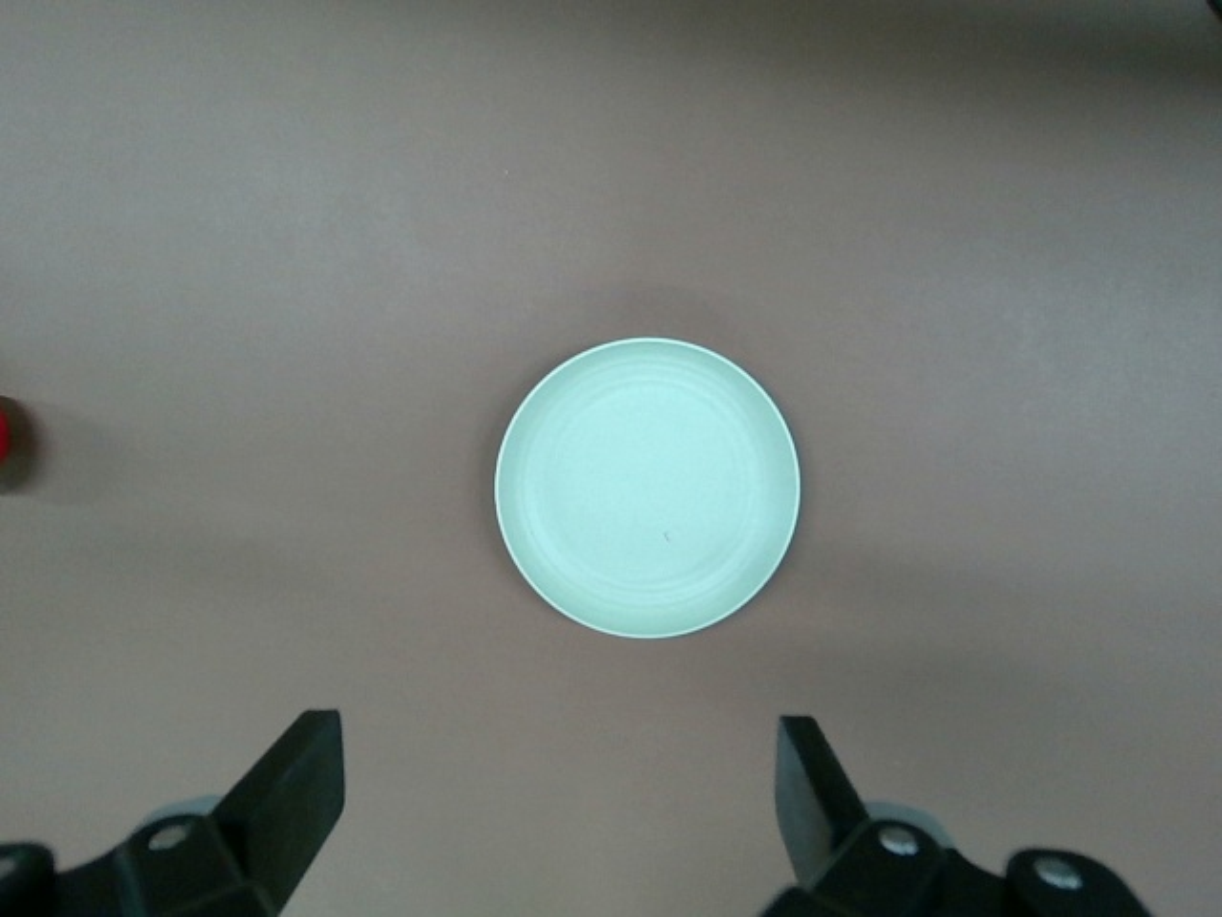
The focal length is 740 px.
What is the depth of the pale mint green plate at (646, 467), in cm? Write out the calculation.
Physical size ≈ 22.5 cm
Edges: (495, 488), (799, 488)
Size in the image = 799 - 495 = 304 px
Distance from the camera = focal length · physical size / size in the image = 740 · 22.5 / 304 = 54.8 cm
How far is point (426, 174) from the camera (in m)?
0.547
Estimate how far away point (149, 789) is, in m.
0.614
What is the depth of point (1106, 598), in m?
0.571
